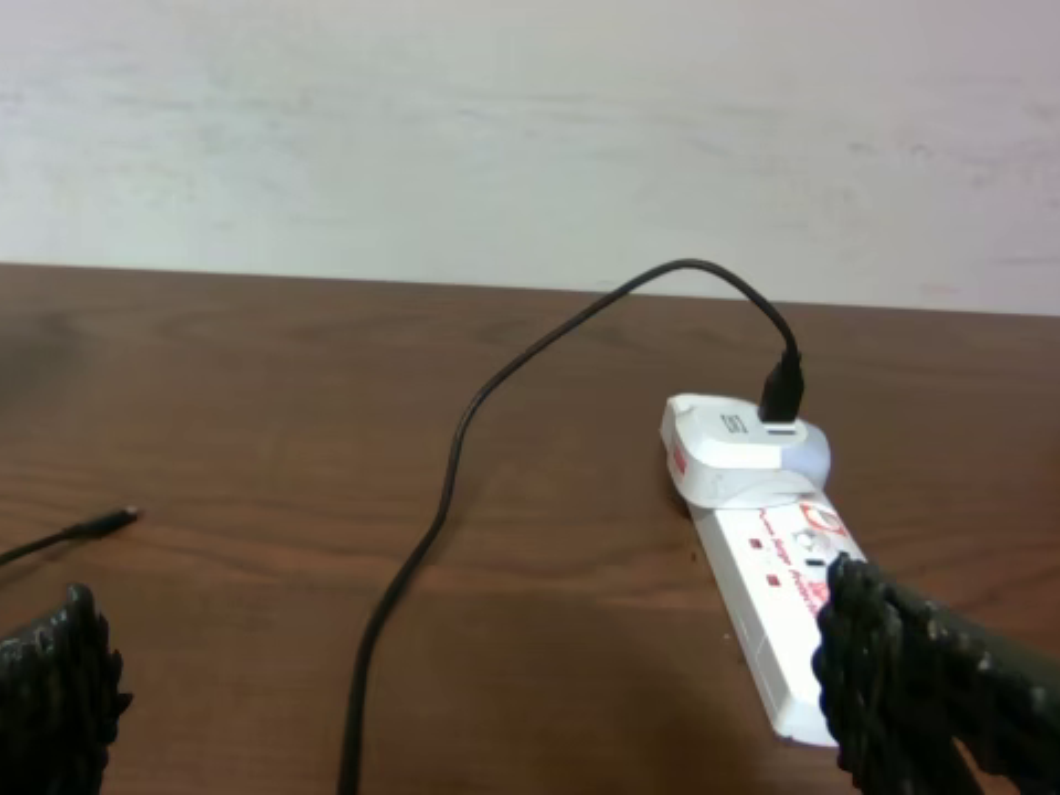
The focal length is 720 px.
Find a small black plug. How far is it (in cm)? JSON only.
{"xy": [780, 398], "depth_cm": 33.4}
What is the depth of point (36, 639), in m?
0.084
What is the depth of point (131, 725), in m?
0.261
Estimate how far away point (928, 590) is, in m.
0.328
